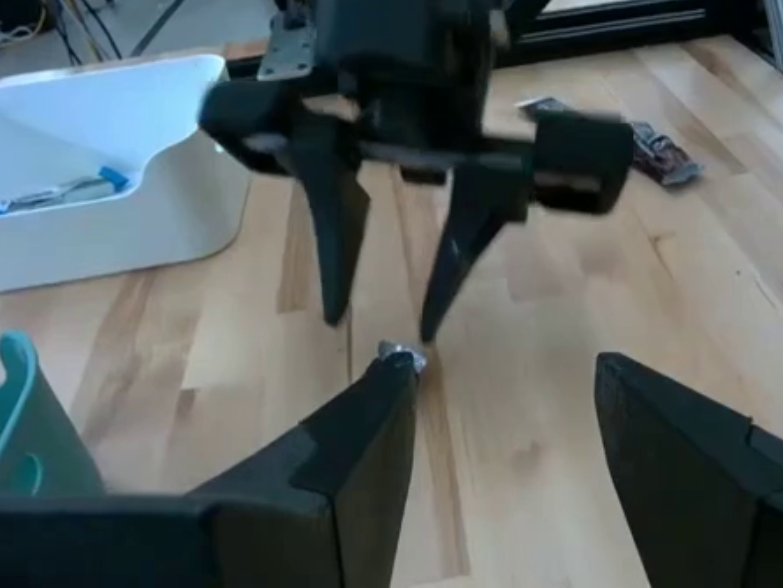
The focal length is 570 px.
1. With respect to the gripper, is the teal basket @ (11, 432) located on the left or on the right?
Confirmed: left.
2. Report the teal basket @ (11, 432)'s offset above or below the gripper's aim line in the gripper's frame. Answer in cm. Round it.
It's 5 cm down in the gripper's frame.
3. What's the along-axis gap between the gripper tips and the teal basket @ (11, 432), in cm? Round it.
5 cm along the approach axis.
